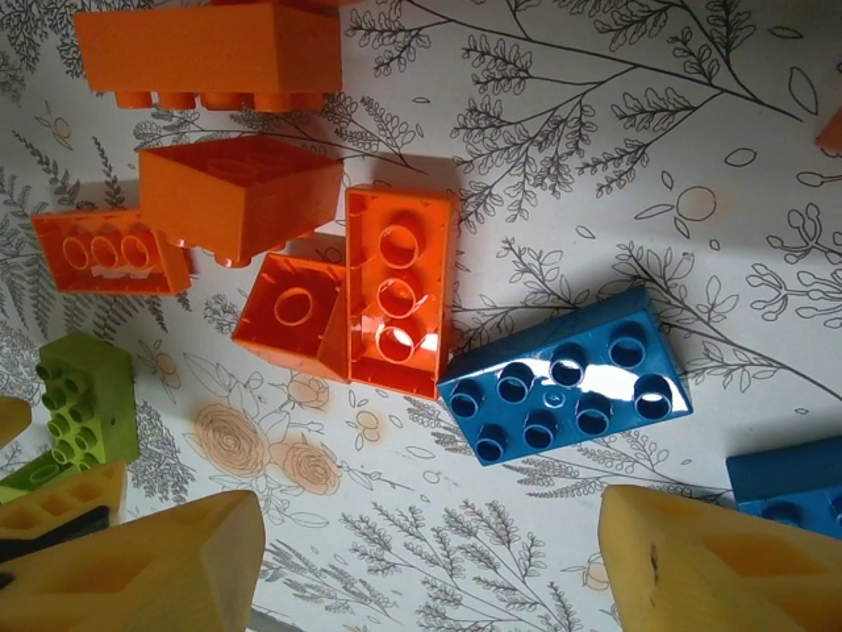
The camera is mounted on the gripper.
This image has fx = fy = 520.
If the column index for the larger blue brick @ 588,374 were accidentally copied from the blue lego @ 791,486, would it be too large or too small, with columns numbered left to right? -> too large
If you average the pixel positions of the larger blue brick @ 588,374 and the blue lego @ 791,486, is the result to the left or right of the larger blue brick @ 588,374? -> right
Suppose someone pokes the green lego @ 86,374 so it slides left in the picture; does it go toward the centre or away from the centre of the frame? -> away from the centre
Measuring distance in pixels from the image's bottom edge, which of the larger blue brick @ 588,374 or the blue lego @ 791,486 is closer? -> the blue lego
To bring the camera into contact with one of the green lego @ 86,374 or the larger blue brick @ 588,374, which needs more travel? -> the green lego
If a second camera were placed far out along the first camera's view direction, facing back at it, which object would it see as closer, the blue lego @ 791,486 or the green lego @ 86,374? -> the green lego
